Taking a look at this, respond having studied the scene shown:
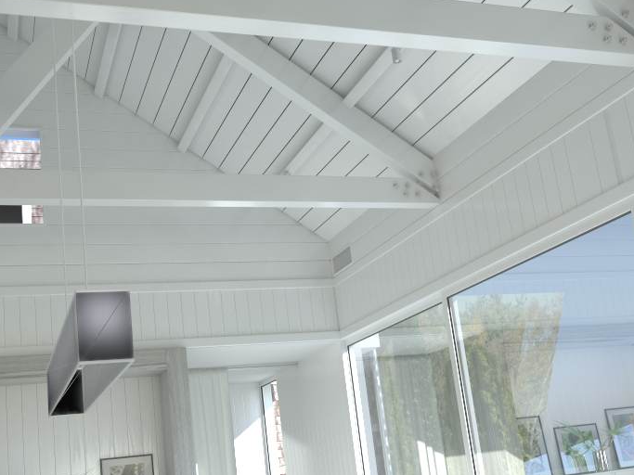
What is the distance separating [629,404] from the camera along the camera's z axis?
468cm

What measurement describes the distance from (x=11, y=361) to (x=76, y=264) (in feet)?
3.57

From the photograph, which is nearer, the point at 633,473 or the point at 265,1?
the point at 265,1

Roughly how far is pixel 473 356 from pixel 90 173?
3.10 metres

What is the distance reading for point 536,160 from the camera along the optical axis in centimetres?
546

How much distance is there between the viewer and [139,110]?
8270 millimetres

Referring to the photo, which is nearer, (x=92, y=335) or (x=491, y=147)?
(x=92, y=335)

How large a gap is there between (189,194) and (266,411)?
5.93 metres

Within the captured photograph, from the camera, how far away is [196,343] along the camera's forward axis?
784cm

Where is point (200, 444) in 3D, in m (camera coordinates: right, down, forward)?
(-1.29, 2.29, 8.88)

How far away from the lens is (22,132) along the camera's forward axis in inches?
314

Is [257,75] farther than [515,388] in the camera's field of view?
Yes

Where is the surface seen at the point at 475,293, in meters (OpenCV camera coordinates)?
(1.19, 0.42, 6.16)

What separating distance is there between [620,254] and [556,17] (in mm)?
1405

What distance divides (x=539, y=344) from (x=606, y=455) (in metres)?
0.87

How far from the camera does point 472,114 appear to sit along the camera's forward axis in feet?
19.9

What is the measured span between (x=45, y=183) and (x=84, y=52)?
279 centimetres

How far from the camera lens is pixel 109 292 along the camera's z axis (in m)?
3.06

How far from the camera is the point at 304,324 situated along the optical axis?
8.33m

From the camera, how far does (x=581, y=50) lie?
435 centimetres

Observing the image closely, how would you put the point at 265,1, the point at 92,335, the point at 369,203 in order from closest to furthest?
the point at 92,335 < the point at 265,1 < the point at 369,203

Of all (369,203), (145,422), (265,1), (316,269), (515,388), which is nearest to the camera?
(265,1)

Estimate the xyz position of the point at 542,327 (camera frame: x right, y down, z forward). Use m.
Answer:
(1.49, 0.60, 5.42)
